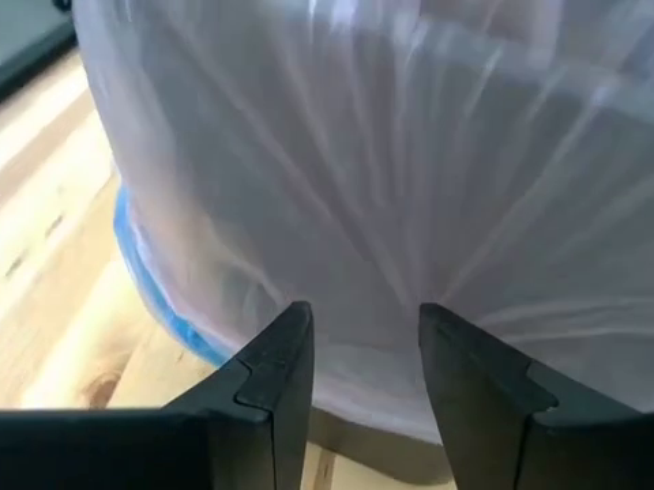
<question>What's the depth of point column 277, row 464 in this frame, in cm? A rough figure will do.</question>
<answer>~7 cm</answer>
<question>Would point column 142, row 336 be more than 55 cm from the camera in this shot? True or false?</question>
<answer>false</answer>
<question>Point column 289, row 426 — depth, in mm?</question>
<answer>~76 mm</answer>
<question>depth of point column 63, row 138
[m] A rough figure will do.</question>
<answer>~0.41 m</answer>
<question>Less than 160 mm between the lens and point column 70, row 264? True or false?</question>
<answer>false</answer>
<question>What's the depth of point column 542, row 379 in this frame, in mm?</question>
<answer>~66 mm</answer>
